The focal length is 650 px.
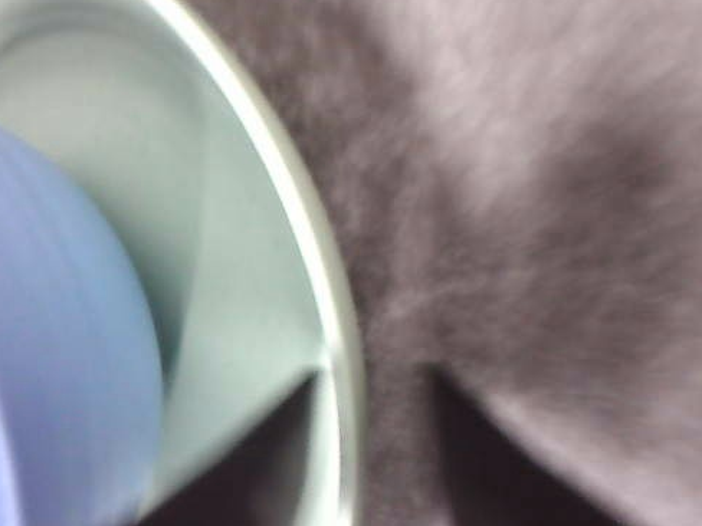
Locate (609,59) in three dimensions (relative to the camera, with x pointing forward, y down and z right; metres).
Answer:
(0.100, -0.032, 0.041)

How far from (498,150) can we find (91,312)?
79 millimetres

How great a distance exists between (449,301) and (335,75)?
50 millimetres

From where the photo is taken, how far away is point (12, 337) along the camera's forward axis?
0.104m

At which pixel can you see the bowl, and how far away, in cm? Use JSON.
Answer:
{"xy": [0, 364], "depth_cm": 10.2}

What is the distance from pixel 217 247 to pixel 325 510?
5.6 cm

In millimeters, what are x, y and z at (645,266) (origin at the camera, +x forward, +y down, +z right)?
(104, 1, 48)

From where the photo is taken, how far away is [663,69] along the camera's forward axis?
9.6cm

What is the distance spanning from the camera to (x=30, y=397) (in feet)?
0.345

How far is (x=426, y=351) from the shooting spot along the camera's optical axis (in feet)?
0.424

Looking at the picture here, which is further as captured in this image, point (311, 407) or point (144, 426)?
point (144, 426)

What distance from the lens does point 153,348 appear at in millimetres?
138

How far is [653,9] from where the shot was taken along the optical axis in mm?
95

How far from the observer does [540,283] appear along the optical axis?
4.49 inches

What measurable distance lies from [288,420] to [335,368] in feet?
0.057

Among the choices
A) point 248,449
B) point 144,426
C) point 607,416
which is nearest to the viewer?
point 248,449

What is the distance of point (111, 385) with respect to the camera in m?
0.123

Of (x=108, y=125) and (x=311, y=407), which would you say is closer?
(x=311, y=407)
